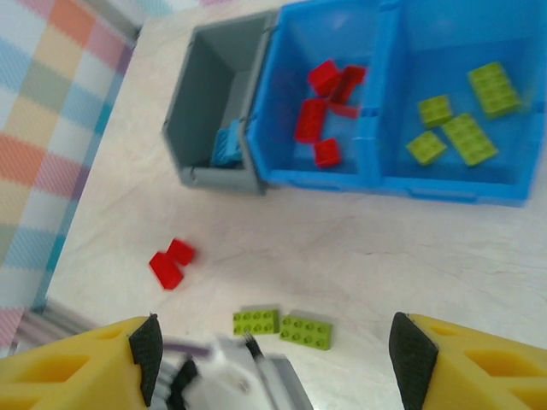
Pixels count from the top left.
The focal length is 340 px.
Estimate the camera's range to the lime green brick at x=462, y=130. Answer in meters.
About 0.402 meters from the camera.
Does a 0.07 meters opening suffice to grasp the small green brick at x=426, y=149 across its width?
yes
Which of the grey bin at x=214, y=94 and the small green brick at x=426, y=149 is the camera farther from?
The grey bin sits farther back.
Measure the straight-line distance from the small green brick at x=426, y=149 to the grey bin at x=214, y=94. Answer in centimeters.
They're about 35.8 centimeters apart.
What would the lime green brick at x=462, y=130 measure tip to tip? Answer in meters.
0.063 meters, roughly.
